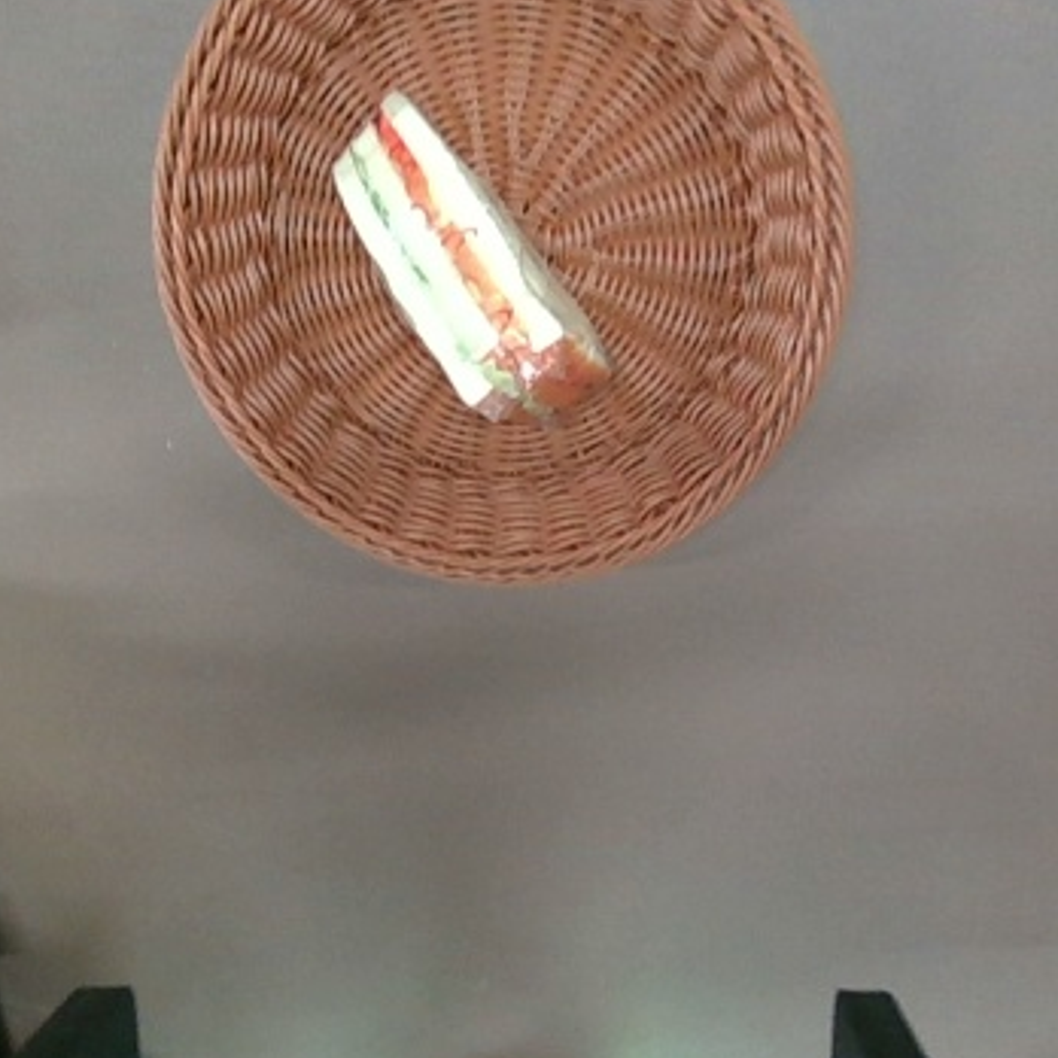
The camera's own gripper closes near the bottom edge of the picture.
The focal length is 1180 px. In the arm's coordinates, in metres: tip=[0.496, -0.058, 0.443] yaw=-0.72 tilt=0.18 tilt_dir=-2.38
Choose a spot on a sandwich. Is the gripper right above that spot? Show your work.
Sandwich: at (509, 338)
Going straight down, the gripper lands at: (565, 432)
Offset right in the image ≈ -0.018 m
Offset up in the image ≈ 0.056 m
Image right, in the arm's axes = (cos(yaw), sin(yaw)) = (cos(-0.72), sin(-0.72)) = (0.752, -0.659)
Image up, in the arm's axes = (-sin(yaw), cos(yaw)) = (0.659, 0.752)
Move = offset right × image right + offset up × image up = -0.018 × (0.752, -0.659) + 0.056 × (0.659, 0.752) = (0.023, 0.054) m
Goal = tip + move = (0.496, -0.058) + (0.023, 0.054) = (0.519, -0.004) m
Length of the move = √(0.023² + 0.054²) = 0.059 m
Lined up (within 0.02 m)? 0.059 ≥ 0.02, so no
